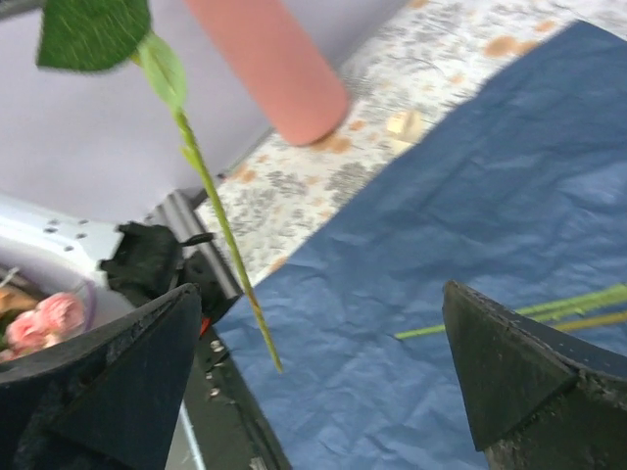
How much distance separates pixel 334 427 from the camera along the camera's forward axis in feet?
1.25

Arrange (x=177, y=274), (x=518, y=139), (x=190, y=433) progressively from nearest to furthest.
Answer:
1. (x=518, y=139)
2. (x=190, y=433)
3. (x=177, y=274)

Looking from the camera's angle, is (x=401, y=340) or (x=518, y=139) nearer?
(x=401, y=340)

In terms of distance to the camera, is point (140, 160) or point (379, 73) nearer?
point (379, 73)

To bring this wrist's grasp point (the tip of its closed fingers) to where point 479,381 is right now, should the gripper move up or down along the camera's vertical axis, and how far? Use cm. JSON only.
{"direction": "down", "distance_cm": 2.0}

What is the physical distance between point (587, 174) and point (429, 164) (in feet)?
0.51

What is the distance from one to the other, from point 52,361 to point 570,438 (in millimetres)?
95

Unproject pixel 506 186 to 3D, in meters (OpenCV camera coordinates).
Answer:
(0.193, -0.048, 0.418)

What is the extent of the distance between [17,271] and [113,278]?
430mm

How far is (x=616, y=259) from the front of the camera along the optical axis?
32.7 cm

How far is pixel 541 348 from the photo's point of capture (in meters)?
0.08

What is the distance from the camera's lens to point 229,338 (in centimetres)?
49.4

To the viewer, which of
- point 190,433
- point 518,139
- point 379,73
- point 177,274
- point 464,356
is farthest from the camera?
point 379,73

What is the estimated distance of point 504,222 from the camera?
400 mm

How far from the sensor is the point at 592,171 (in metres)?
0.37

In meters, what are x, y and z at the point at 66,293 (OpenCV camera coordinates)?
(-0.423, 0.100, 0.729)

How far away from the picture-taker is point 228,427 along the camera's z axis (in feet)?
1.45

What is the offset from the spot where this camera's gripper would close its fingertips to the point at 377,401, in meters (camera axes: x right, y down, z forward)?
(0.055, 0.129, 0.225)

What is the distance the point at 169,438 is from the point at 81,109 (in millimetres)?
678

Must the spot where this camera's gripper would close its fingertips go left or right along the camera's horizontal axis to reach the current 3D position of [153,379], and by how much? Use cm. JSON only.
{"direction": "left", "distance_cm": 4.4}

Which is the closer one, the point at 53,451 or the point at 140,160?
the point at 53,451

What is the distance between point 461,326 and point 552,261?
27.6 centimetres

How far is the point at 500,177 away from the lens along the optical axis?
0.43 meters

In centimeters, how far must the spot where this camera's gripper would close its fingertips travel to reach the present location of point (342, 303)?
30.7

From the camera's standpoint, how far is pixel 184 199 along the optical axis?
77.2 centimetres

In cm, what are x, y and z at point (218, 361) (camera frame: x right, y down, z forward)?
(-11.0, 14.8, 49.3)

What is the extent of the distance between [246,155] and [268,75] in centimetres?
21.4
